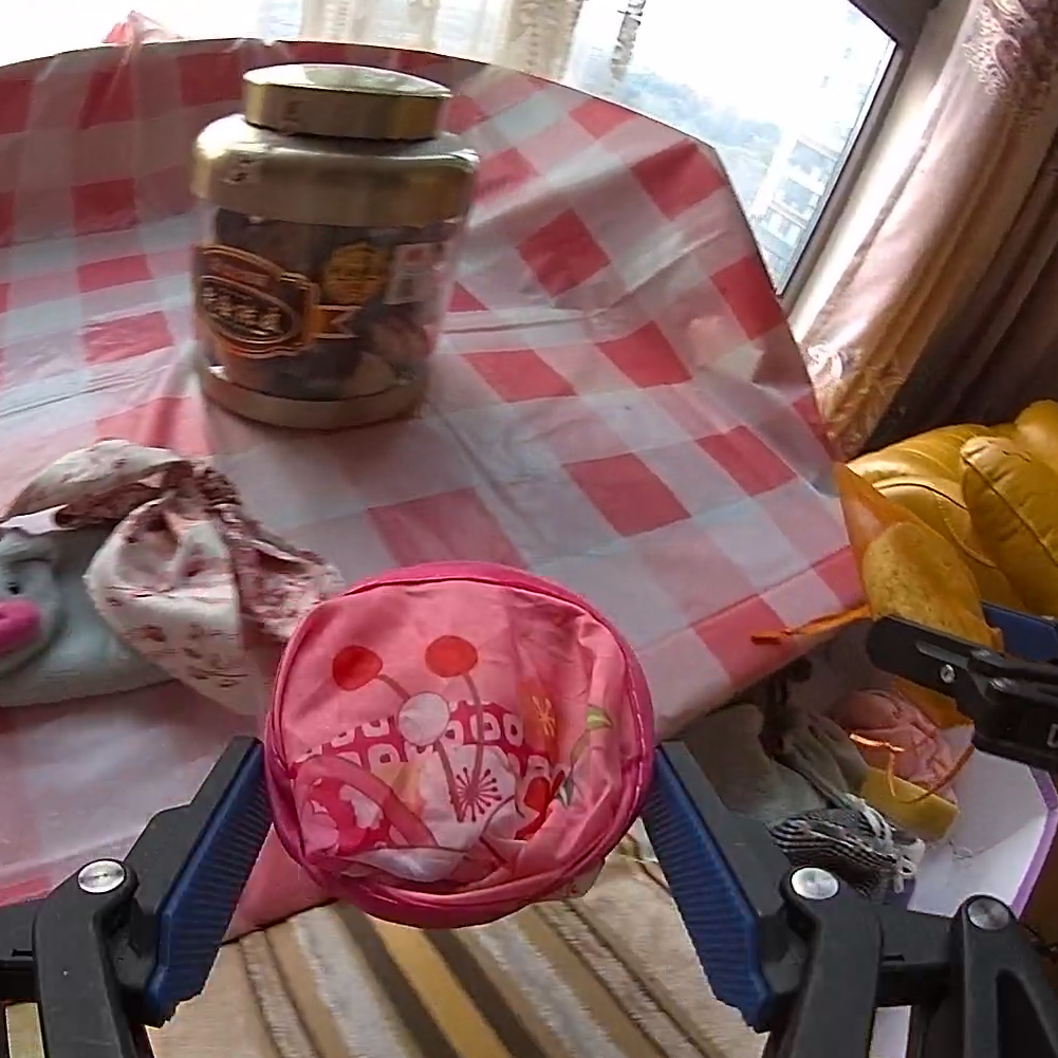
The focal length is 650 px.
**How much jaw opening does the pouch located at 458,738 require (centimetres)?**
6.7 centimeters

